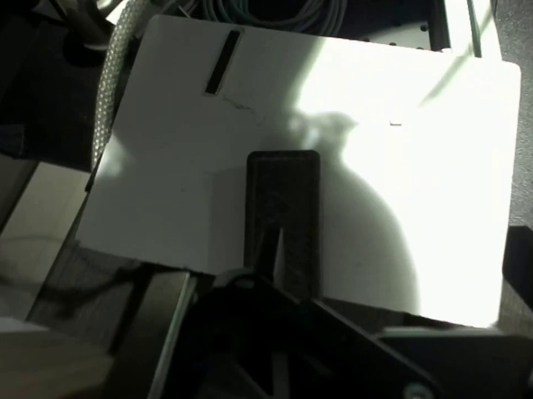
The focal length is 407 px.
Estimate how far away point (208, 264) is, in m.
0.286
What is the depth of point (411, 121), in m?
0.303
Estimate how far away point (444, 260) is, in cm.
27.6
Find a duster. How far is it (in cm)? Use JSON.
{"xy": [282, 204], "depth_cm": 25.2}
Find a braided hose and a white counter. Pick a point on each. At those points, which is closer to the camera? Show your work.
Braided hose: at (114, 83), depth ≈ 34.2 cm
White counter: at (145, 199), depth ≈ 30.0 cm
Comparison: 30.0 < 34.2
Answer: white counter
